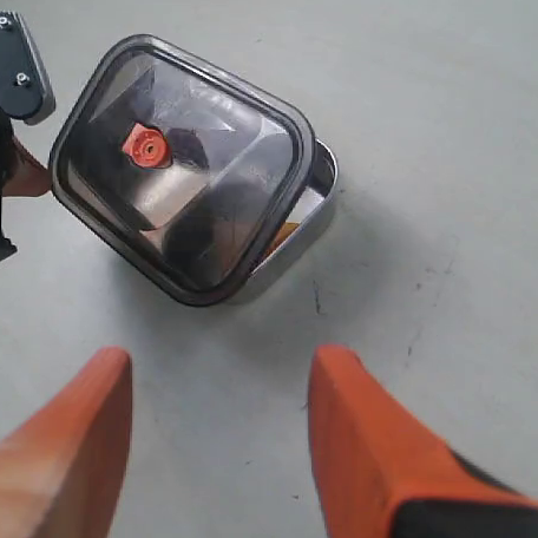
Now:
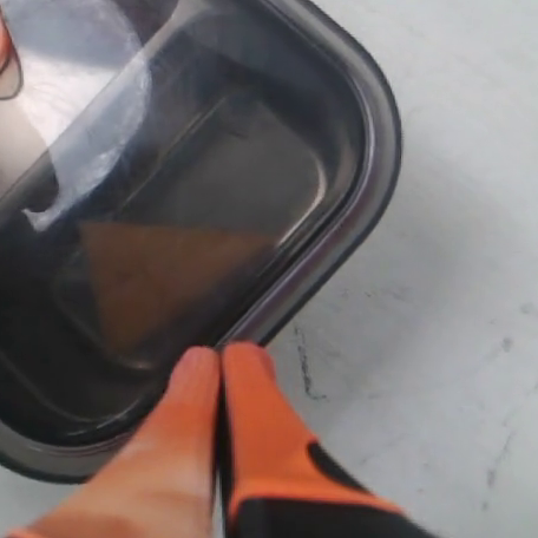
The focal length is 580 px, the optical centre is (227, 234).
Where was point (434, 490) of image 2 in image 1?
[381, 357]
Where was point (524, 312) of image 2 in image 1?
[427, 270]
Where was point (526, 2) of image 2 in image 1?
[429, 136]
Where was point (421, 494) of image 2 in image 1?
[374, 359]
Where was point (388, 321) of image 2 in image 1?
[360, 277]
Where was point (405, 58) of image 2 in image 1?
[371, 161]
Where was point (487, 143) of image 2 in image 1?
[410, 196]
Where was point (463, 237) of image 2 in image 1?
[397, 238]
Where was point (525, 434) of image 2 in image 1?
[428, 329]
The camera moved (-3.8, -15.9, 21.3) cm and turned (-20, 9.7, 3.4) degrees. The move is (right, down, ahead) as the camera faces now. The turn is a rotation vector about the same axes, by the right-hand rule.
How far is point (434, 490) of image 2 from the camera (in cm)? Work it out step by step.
Match in image 1: (381, 357)
Lens distortion: small
Corrected for the turn = (381, 357) rotated by (20, -9.7, -3.4) degrees = (278, 145)
Disparity in y = 145 − 490 = -345 px
Pixels from centre = 145 − 234 = -89 px
Depth = (focal length × move down − pixels from centre × move ahead) ÷ disparity = (580 × (-15.9) − (-89) × 21.3) ÷ (-345) = (-9222 − (-1895.7)) ÷ (-345) = -7326.3 ÷ (-345) = 21.2 cm
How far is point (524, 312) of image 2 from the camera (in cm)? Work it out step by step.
Match in image 1: (427, 270)
Lens distortion: small
Corrected for the turn = (427, 270) rotated by (20, -9.7, -3.4) degrees = (323, 56)
Disparity in y = 56 − 312 = -256 px
Pixels from centre = 56 − 234 = -178 px
Depth = (focal length × move down − pixels from centre × move ahead) ÷ disparity = (580 × (-15.9) − (-178) × 21.3) ÷ (-256) = (-9222 − (-3791.4)) ÷ (-256) = -5430.6 ÷ (-256) = 21.2 cm
